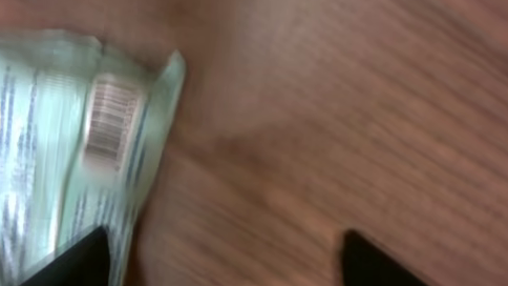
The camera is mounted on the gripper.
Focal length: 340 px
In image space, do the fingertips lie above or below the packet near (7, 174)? Below.
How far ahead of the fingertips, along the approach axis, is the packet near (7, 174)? Approximately 2.5 centimeters.
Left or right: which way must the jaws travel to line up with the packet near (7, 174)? Left.
